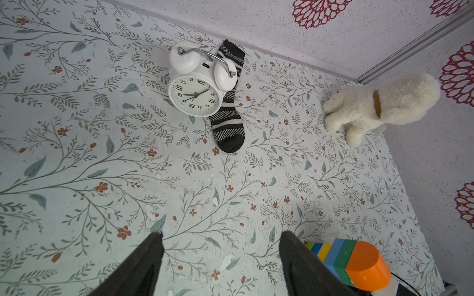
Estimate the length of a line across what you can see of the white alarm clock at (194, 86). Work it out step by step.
True span ≈ 12.2 cm
Edge pixels: (183, 112), (209, 52)
Span in the image = √((209 − 183)² + (112 − 52)²) = 65 px
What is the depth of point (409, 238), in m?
0.515
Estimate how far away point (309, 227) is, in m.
0.381
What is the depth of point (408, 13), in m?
0.505
